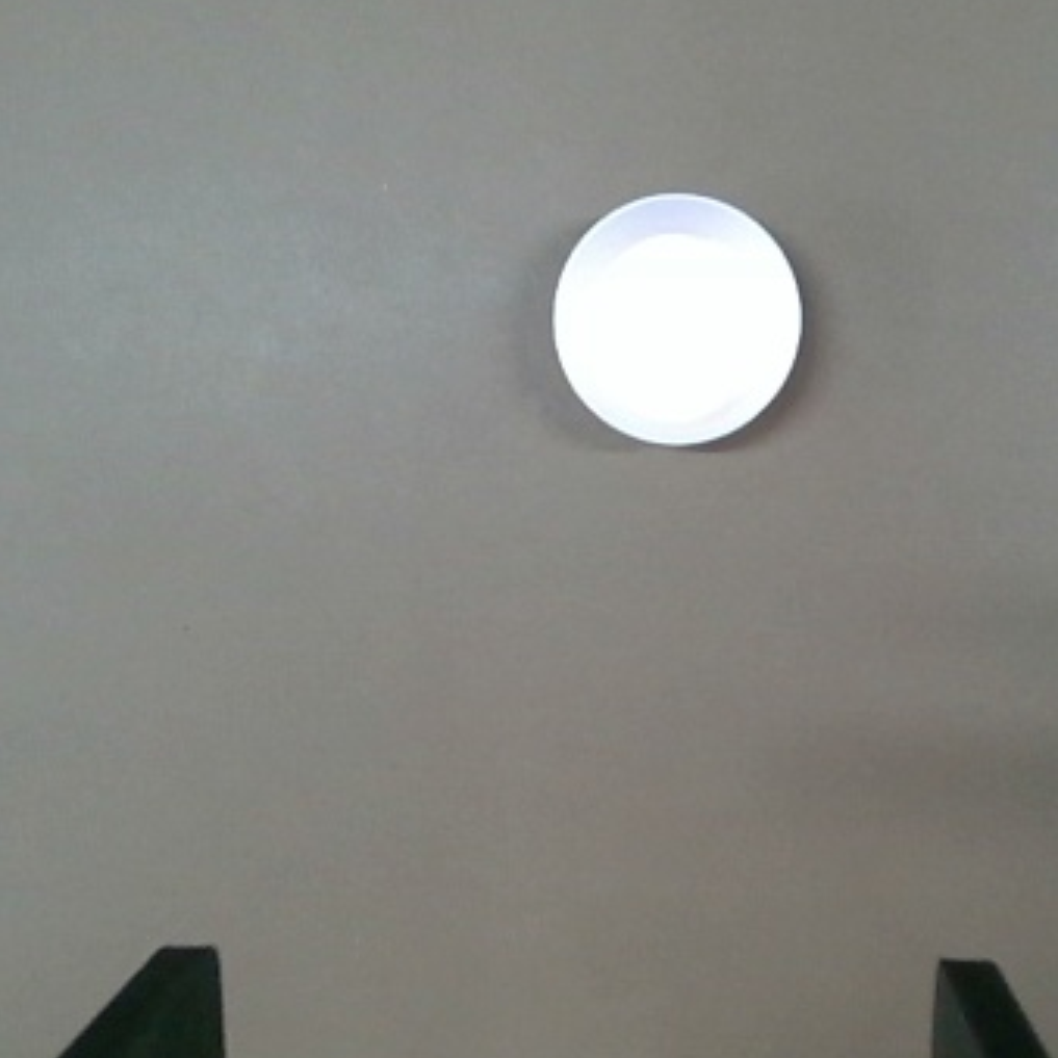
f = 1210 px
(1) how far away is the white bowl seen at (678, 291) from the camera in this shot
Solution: ~24.5 in
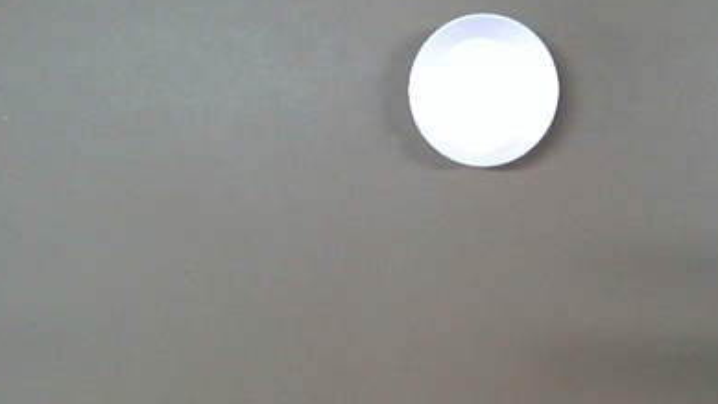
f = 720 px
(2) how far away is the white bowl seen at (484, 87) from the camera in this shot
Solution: ~24.1 in
